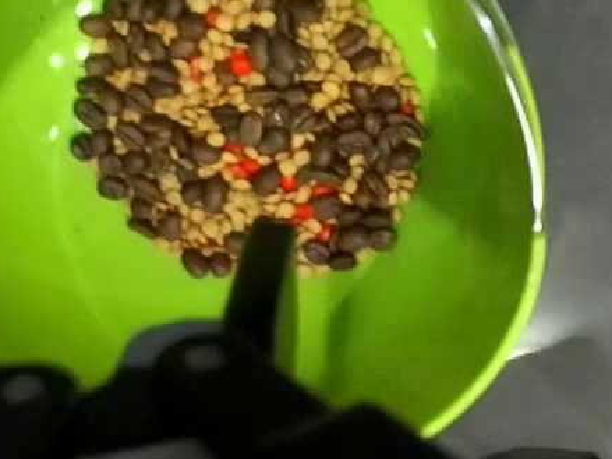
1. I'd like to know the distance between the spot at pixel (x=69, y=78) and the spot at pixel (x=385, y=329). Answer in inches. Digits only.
5
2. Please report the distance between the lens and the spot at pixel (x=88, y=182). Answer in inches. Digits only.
14
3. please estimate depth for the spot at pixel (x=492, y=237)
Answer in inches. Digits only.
11
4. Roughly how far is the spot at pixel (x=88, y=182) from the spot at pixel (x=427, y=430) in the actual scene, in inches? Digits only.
6
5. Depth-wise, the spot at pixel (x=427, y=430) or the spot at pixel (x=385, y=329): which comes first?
spot at pixel (x=427, y=430)
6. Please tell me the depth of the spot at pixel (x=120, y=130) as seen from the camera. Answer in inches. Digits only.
13
